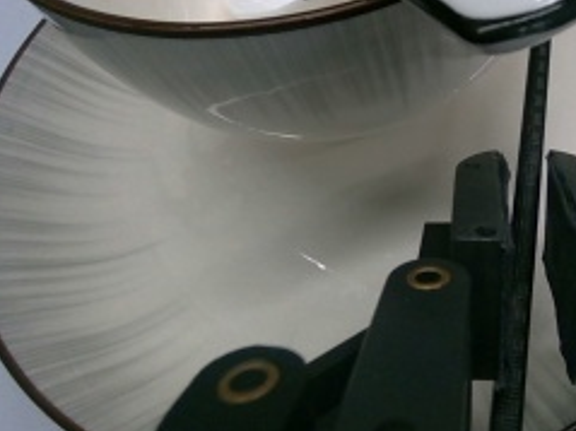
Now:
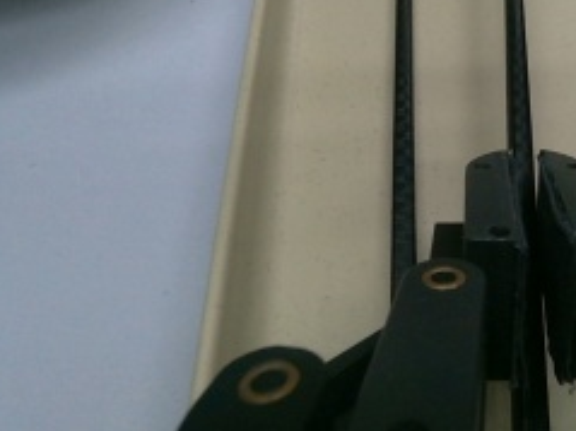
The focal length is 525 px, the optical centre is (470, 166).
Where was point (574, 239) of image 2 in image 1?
on the gripper
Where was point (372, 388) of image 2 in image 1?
on the gripper
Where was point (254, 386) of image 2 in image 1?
on the gripper
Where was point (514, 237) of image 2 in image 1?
on the gripper
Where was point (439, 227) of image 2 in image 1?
on the gripper
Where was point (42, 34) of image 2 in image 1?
out of view
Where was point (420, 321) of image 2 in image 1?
on the gripper
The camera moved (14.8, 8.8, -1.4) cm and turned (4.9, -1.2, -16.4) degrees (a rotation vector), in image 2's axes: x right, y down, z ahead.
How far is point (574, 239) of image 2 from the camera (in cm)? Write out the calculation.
Match in image 1: it moves with the camera, so can't triangulate
Depth ≈ 7.5 cm
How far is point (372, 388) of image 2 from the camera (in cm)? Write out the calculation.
Match in image 1: it moves with the camera, so can't triangulate
Depth ≈ 5.2 cm
